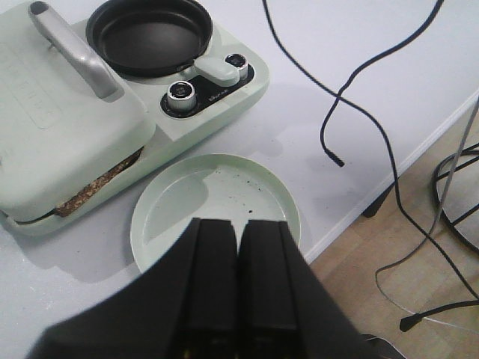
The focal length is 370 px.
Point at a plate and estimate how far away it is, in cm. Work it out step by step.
Pixel: (230, 187)
Endpoints: (131, 221), (288, 191)
Size in the image = √((288 − 131)² + (221 − 191)²) = 160 px
True size ≈ 18.0 cm
Distance = focal length × true size ÷ size in the image = 370 × 18.0 ÷ 160 = 41.6 cm
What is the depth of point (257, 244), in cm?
10.0
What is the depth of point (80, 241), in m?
0.40
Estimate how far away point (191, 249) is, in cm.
9.4
